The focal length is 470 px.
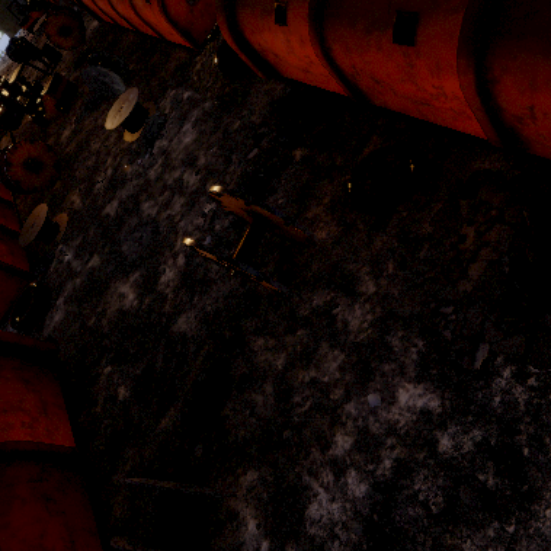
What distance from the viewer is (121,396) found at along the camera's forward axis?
31.8 ft

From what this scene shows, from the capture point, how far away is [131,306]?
35.6ft

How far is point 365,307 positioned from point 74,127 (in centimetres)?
1641

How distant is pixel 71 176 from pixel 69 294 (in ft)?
18.4

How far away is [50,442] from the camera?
30.9ft

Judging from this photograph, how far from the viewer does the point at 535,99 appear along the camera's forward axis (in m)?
4.87

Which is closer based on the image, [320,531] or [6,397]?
[320,531]

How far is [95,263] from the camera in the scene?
12641mm

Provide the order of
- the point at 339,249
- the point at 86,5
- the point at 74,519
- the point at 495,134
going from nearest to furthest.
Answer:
the point at 495,134, the point at 339,249, the point at 74,519, the point at 86,5

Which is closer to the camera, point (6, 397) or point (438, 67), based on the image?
point (438, 67)

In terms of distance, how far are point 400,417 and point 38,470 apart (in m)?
6.60

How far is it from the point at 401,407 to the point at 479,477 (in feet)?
3.57

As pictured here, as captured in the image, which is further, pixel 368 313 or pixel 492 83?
pixel 368 313

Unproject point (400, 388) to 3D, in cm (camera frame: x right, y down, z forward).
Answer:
(158, 140, 616)

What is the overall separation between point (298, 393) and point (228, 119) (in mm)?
7153

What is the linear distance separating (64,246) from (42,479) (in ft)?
25.0

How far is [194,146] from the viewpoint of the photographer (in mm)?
11692

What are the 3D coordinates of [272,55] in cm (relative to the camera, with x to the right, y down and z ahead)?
(-6, -463, 930)

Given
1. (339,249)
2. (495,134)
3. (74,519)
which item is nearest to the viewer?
(495,134)

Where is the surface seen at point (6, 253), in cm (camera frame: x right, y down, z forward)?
(-868, -75, 1478)

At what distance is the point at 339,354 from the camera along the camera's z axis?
6871 millimetres

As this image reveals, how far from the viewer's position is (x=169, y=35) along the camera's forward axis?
1448 centimetres

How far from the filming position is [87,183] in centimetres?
1523
